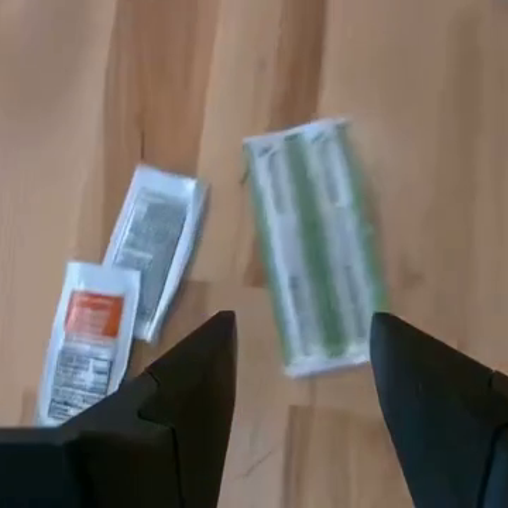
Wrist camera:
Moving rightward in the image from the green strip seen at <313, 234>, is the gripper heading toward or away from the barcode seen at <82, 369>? away from
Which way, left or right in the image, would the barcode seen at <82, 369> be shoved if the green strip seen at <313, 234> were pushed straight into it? left
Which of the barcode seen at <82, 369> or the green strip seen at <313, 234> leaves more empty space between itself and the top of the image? the barcode
